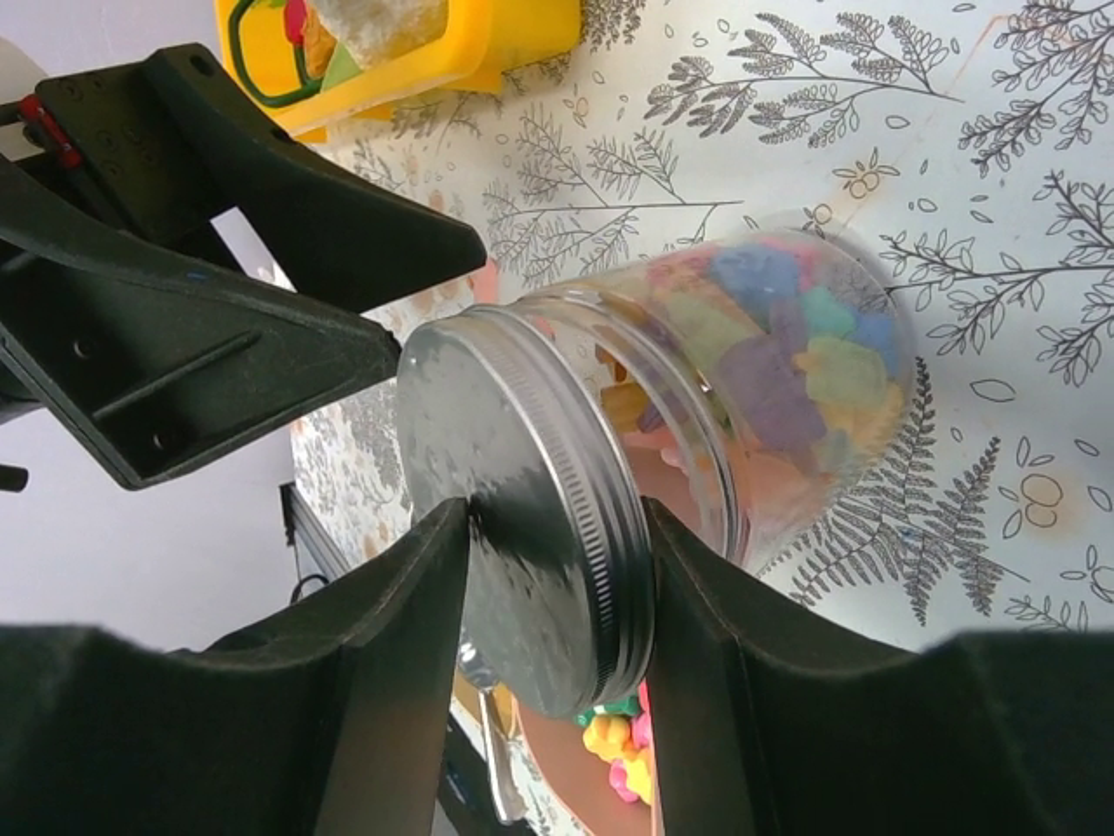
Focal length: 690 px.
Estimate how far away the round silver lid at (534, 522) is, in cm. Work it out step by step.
Actual size ≈ 7.9 cm
Edges: (452, 320), (607, 700)
Size in pixels = √((607 - 452)² + (700 - 320)²) = 410 px
Distance = focal length · actual size / size in pixels = 690 · 7.9 / 410 = 13.3 cm
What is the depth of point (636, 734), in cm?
29.7
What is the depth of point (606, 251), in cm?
28.3
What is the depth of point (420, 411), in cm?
15.9
